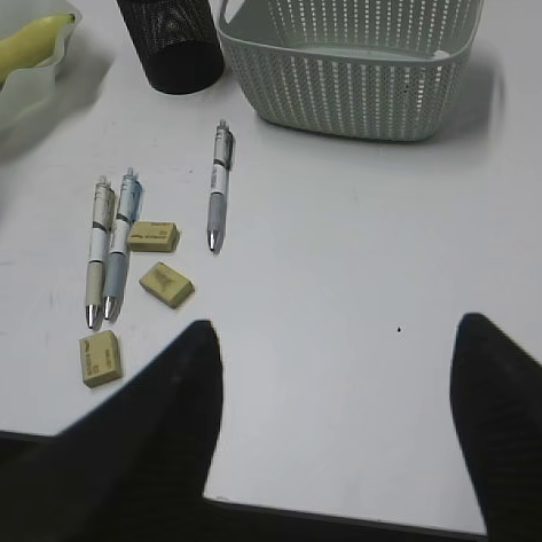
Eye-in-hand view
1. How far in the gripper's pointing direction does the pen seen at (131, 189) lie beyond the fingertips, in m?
0.333 metres
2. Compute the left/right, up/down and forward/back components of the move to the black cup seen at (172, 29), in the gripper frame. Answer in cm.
left 13.4 centimetres, up 4.1 centimetres, forward 42.2 centimetres
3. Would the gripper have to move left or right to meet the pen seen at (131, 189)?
left
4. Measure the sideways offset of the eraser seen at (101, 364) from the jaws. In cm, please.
left 14.6 centimetres
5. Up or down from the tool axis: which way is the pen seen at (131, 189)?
down
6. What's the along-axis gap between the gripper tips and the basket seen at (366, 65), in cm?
32.2 centimetres
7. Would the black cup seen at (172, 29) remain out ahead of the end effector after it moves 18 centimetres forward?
yes
